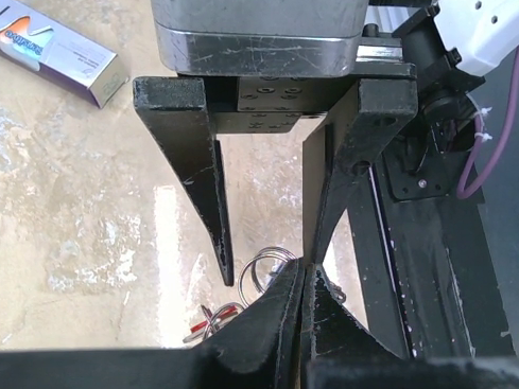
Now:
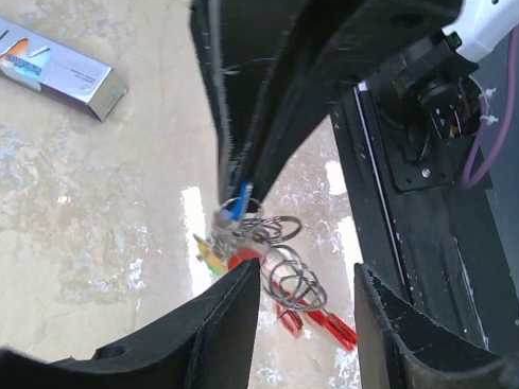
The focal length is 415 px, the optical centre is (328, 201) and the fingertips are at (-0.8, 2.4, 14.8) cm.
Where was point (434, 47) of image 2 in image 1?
[436, 61]
